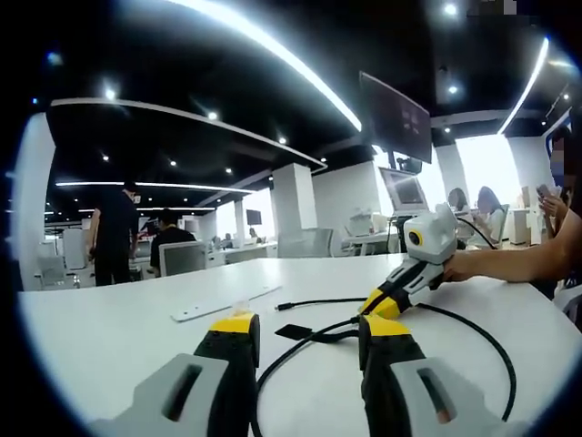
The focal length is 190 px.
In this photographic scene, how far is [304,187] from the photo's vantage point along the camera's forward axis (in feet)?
15.110

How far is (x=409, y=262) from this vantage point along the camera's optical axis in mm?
273

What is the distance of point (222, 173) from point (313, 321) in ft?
16.499

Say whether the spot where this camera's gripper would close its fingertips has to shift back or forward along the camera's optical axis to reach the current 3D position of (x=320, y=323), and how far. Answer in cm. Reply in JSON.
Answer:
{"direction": "forward", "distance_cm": 13.6}

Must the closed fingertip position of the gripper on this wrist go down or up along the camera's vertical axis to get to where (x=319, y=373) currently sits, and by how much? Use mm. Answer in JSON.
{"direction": "down", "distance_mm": 96}

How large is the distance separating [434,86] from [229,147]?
397.2 centimetres

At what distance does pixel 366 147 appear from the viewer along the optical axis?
416.5 cm

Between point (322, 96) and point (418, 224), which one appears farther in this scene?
point (322, 96)

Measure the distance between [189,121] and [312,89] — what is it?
2015 millimetres

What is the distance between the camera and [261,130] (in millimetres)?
3149

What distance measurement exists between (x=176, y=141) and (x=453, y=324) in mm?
4034

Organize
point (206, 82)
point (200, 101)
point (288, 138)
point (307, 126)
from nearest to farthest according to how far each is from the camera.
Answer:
point (206, 82)
point (200, 101)
point (307, 126)
point (288, 138)

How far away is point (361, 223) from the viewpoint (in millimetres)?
2315

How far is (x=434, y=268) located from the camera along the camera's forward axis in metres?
0.222

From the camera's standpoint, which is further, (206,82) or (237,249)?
(237,249)

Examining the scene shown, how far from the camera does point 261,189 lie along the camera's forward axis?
18.825 feet

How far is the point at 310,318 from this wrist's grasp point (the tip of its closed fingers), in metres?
0.189

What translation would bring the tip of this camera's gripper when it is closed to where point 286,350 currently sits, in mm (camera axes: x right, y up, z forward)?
(-19, -101, 69)

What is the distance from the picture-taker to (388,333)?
2.94 inches

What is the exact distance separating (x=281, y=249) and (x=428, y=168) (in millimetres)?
3920

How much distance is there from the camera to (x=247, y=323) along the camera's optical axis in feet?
0.288

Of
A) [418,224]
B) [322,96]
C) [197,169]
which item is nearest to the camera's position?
[418,224]

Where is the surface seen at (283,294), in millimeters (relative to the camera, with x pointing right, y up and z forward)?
(-50, -163, 424)

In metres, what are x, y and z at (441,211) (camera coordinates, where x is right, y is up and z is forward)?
(0.191, 0.017, 0.219)

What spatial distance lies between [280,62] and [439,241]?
2520 mm

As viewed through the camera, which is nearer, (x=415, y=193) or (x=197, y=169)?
(x=415, y=193)

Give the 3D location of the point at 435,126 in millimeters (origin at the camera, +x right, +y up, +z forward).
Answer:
(2590, 1948, 2793)
